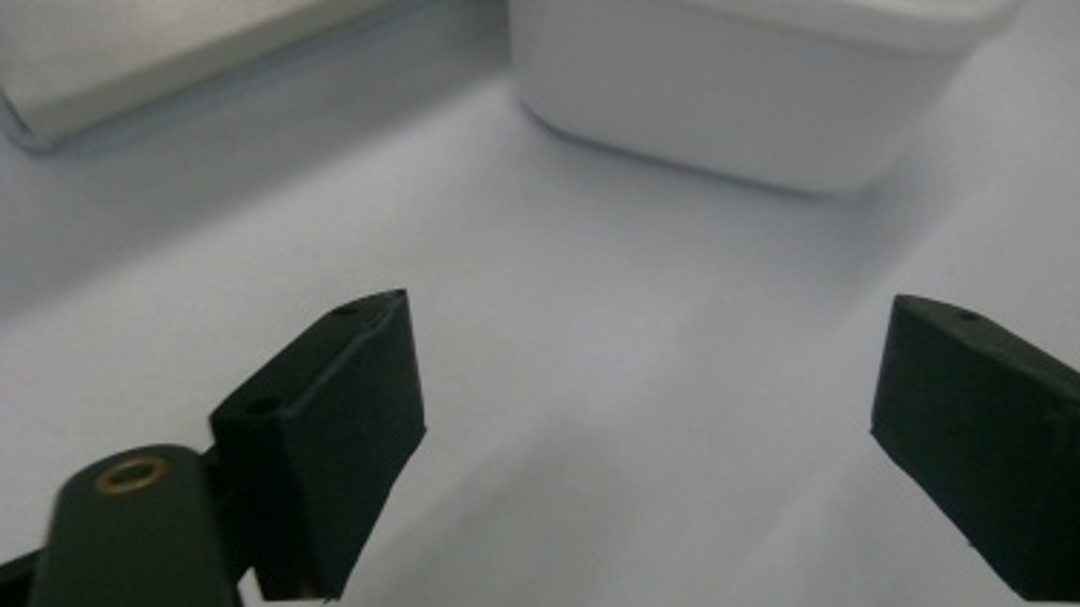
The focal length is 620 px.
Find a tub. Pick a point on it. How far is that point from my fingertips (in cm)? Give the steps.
Where the fingertips would meet: pixel (663, 355), depth ≈ 11.2 cm
Tub: pixel (760, 87), depth ≈ 15.2 cm
Forward = object depth - fingertip depth = 15.2 - 11.2 = 4.0 cm
Right of the fingertips ≈ 2.8 cm
Down from the fingertips ≈ -6.5 cm
Straight-line distance = sqrt(forward^2 + right^2 + down^2) = sqrt(4.0^2 + 2.8^2 + (-6.5)^2) = 8.1 cm
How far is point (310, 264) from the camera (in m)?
0.155
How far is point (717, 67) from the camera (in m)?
0.153
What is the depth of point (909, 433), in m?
0.099
